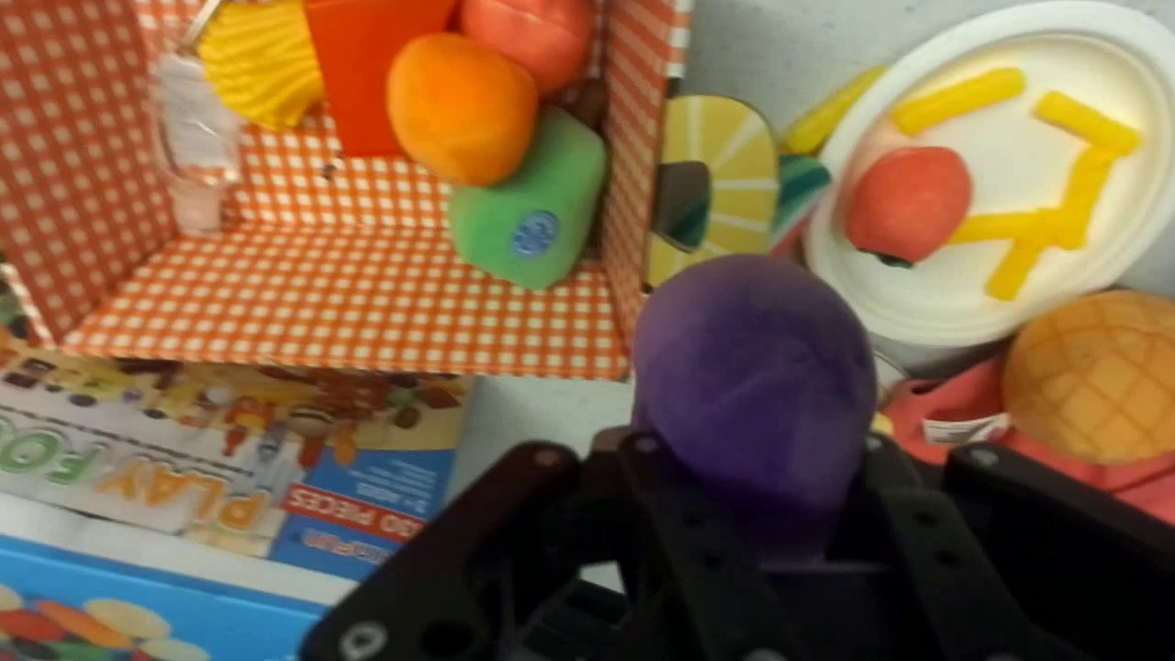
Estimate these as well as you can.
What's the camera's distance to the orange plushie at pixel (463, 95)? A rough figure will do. 24 cm
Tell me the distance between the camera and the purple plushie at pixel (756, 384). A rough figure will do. 12 cm
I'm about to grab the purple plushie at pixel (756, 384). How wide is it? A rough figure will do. 5 cm
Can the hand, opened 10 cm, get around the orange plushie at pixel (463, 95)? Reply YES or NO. YES
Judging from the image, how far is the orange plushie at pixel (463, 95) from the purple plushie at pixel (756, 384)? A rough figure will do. 17 cm
